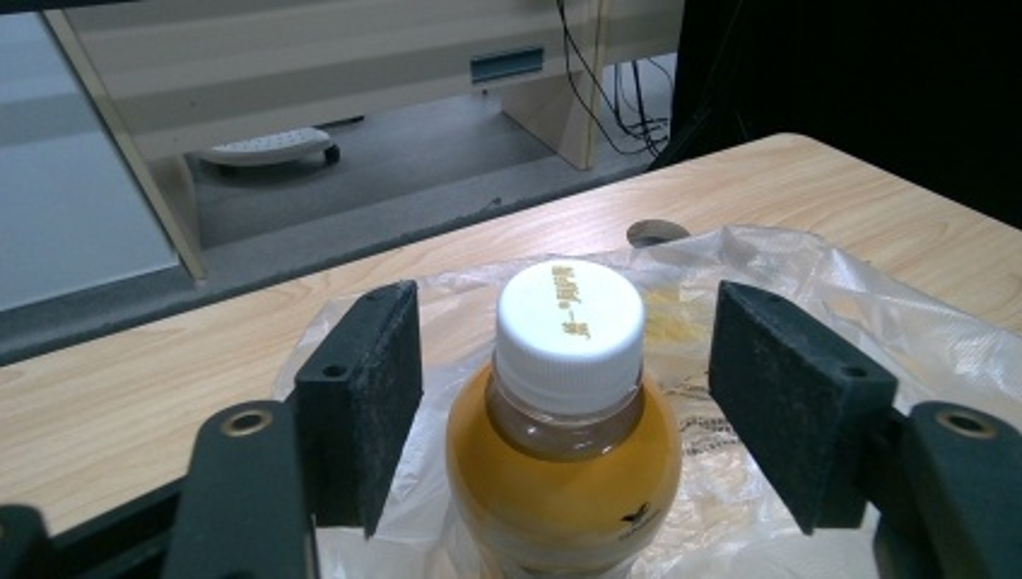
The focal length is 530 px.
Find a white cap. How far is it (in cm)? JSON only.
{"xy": [570, 307], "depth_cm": 10.2}
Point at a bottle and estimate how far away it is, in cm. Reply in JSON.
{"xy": [562, 428], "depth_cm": 10.5}
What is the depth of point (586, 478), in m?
0.11
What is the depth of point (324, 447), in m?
0.07
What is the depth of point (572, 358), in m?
0.09
